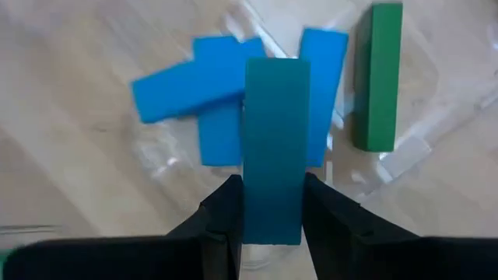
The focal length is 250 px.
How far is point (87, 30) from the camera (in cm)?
17.2
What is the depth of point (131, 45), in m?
0.169
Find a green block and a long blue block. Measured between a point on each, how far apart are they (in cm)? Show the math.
Green block: pixel (379, 26), depth ≈ 12.6 cm
Long blue block: pixel (324, 43), depth ≈ 13.5 cm
Difference in the image plane ≈ 2.6 cm
Depth difference = 13.5 − 12.6 = 0.9 cm
Distance = √(difference in the image plane² + depth difference²) = √(2.6² + 0.9²) = 2.8 cm
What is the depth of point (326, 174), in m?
0.164
